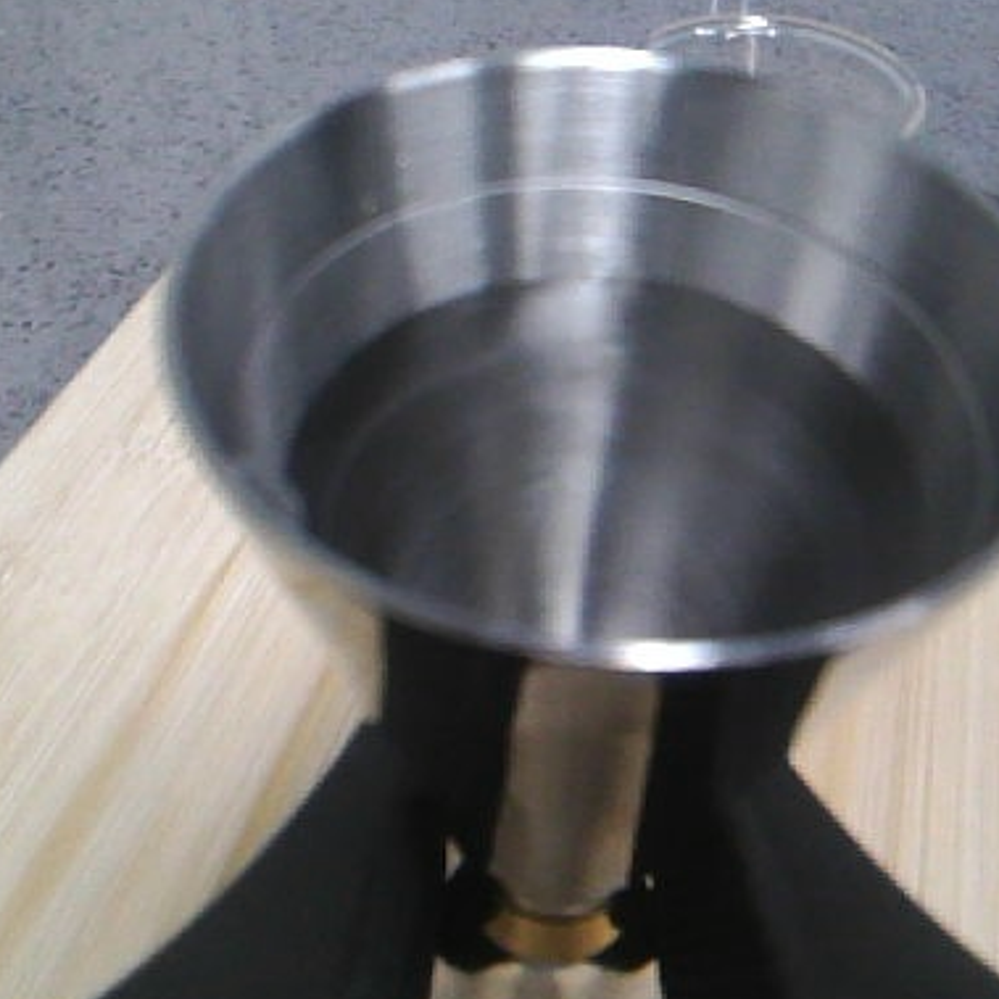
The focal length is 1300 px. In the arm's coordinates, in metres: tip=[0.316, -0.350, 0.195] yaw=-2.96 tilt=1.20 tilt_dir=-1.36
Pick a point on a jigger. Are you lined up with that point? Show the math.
Jigger: pixel (618, 383)
Where the gripper would land, going straight down: (558, 764)
Error right in the image ≈ 0.004 m
Error up in the image ≈ 0.002 m
Image right, in the arm's axes = (cos(yaw), sin(yaw)) = (cos(-2.96), sin(-2.96)) = (-0.984, -0.181)
Image up, in the arm's axes = (-sin(yaw), cos(yaw)) = (0.181, -0.984)
Move = error right × image right + error up × image up = 0.004 × (-0.984, -0.181) + 0.002 × (0.181, -0.984) = (-0.004, -0.003) m
Goal = tip + move = (0.316, -0.350) + (-0.004, -0.003) = (0.312, -0.353) m
Distance to move = √((-0.004)² + (-0.003)²) = 0.005 m
Lined up (within 0.02 m)? 0.005 < 0.02, so yes
